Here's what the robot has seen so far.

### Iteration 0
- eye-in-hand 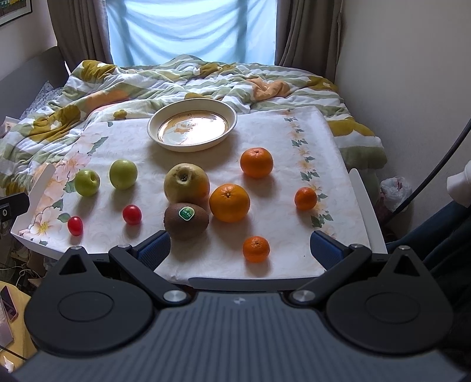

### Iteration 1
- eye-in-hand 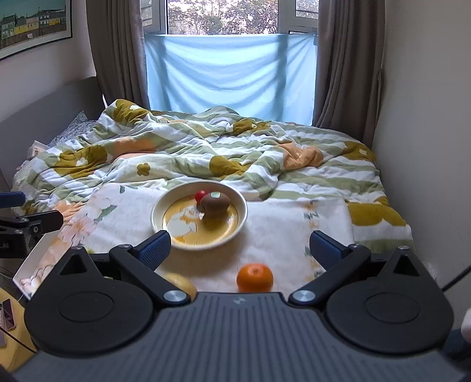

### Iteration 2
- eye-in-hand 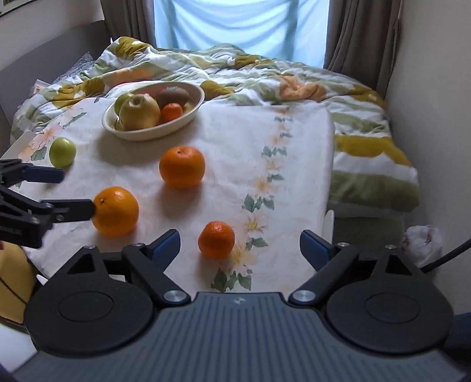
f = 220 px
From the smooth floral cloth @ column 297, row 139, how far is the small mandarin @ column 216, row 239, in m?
0.215 m.
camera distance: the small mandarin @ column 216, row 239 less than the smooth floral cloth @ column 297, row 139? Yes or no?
Yes.
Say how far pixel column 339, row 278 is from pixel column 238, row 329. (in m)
0.041 m.
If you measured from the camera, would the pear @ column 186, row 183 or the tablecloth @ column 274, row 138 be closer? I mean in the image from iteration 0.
The pear.
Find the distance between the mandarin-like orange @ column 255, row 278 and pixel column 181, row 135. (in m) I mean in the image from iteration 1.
0.893 m.
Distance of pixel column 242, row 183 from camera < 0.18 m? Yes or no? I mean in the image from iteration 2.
No.
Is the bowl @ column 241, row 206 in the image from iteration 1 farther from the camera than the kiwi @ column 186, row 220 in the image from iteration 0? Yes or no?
Yes.
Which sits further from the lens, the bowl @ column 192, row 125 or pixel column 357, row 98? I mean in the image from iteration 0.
Pixel column 357, row 98.
